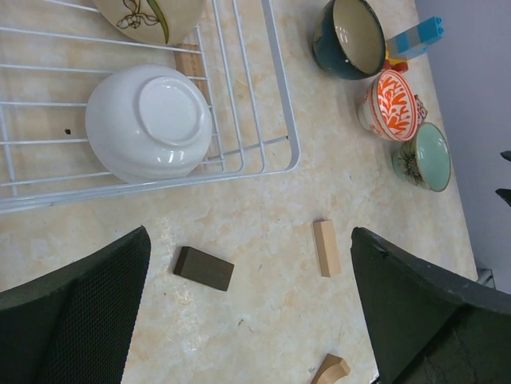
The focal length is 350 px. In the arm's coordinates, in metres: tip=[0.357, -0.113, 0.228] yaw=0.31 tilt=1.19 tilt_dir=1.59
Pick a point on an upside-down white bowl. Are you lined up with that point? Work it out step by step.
Upside-down white bowl: at (149, 120)
Going straight down, the gripper lands at: (117, 254)
Gap right in the picture ≈ -0.007 m, ignoring height (the point only appears right of the landing spot because of the viewpoint)
Gap up in the picture ≈ 0.101 m
Picture right, in the arm's axes = (cos(yaw), sin(yaw)) = (cos(0.31), sin(0.31)) = (0.952, 0.305)
Picture up, in the arm's axes = (-sin(yaw), cos(yaw)) = (-0.305, 0.952)
Move = gap right × picture right + gap up × picture up = -0.007 × (0.952, 0.305) + 0.101 × (-0.305, 0.952) = (-0.037, 0.094) m
New position = tip + move = (0.357, -0.113) + (-0.037, 0.094) = (0.320, -0.019) m
Distance to move = √((-0.037)² + 0.094²) = 0.101 m
Lined up (within 0.02 m)? 0.101 ≥ 0.02, so no
